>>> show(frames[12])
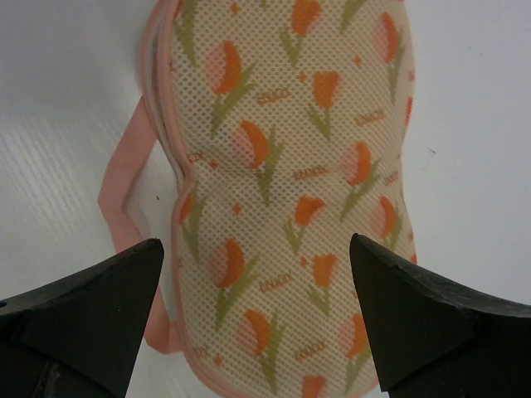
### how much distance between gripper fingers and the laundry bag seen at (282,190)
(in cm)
7.6 cm

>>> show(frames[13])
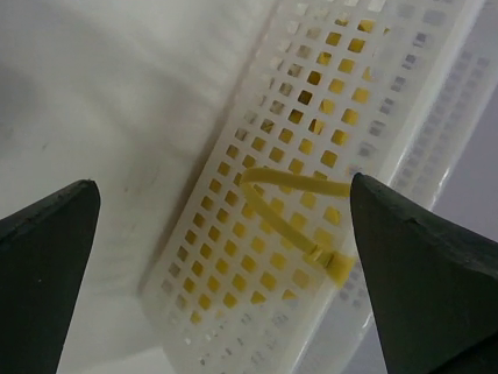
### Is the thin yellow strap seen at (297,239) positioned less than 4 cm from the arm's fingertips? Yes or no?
no

